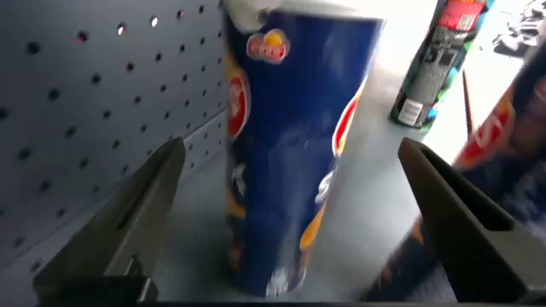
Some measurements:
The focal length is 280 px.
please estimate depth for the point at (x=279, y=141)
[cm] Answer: 12 cm
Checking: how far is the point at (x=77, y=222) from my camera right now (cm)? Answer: 21 cm
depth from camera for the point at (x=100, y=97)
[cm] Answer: 19 cm
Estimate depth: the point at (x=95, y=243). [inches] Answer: 3 in
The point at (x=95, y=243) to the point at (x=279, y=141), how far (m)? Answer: 0.07 m
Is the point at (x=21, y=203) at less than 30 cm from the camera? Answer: yes
